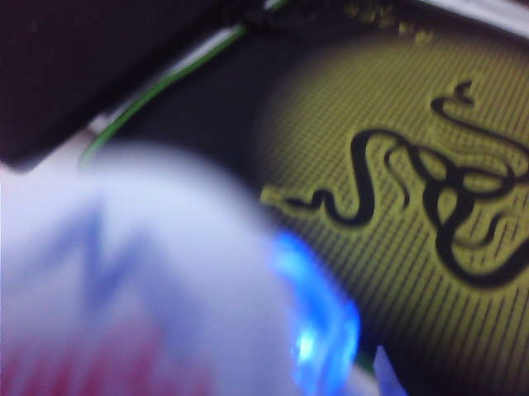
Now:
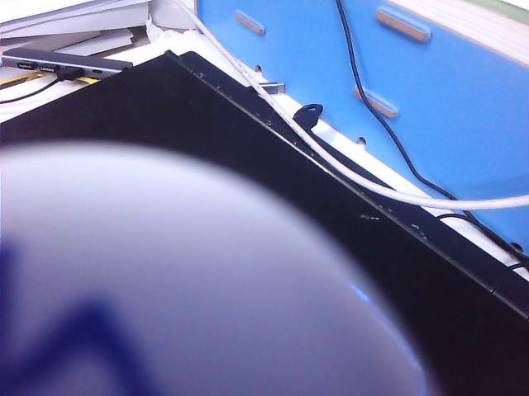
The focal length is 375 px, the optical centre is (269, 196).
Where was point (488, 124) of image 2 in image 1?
out of view
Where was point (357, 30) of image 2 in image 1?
out of view
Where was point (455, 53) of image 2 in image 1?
out of view
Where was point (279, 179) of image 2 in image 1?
out of view
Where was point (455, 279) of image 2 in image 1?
out of view
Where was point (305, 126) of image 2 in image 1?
out of view
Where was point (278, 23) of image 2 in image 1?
out of view
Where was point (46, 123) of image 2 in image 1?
out of view
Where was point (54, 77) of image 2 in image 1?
out of view
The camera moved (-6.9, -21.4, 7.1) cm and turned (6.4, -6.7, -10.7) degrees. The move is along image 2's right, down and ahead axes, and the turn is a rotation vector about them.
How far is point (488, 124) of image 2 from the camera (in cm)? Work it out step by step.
Match in image 1: out of view, so can't triangulate
Estimated depth ~ 23.6 cm
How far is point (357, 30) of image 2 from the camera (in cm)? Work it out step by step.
Match in image 1: out of view, so can't triangulate
Estimated depth ~ 27.5 cm
